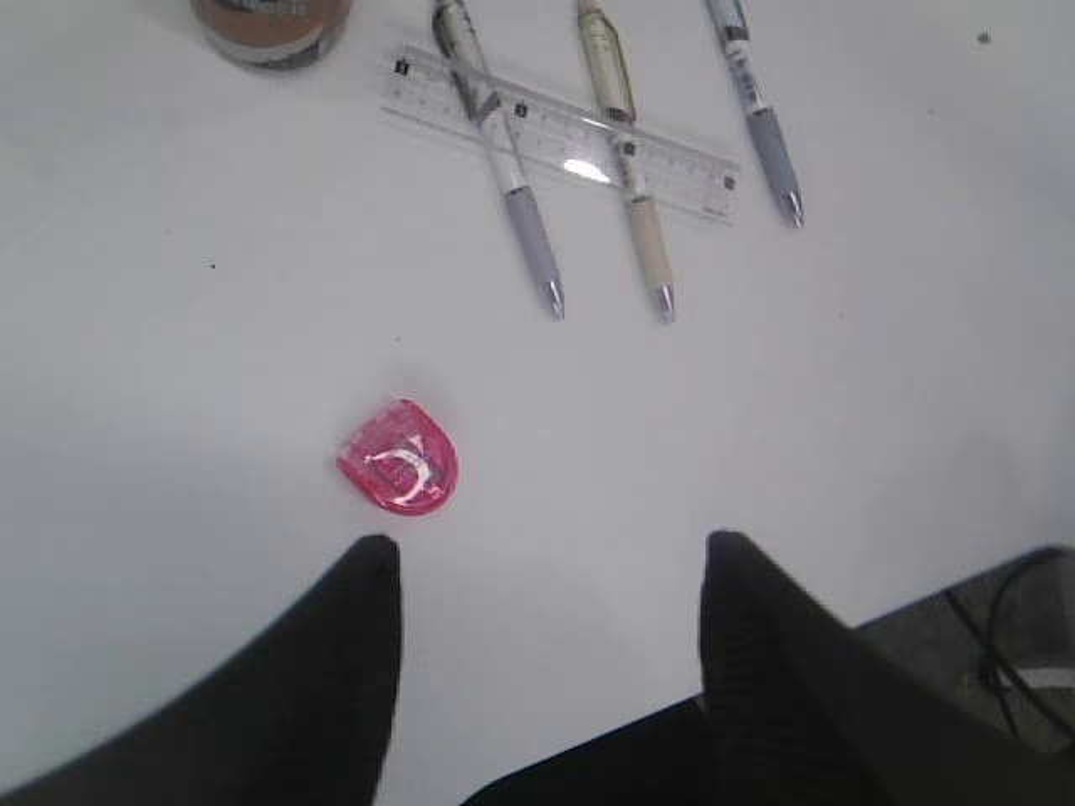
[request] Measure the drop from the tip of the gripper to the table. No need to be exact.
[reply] The tool tip's height over the table is 21 centimeters.
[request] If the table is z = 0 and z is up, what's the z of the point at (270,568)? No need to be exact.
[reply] Relative to the table, the height of the point at (270,568) is 0 centimeters.
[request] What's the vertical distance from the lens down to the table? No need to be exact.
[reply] The camera is 32 centimeters above the table.
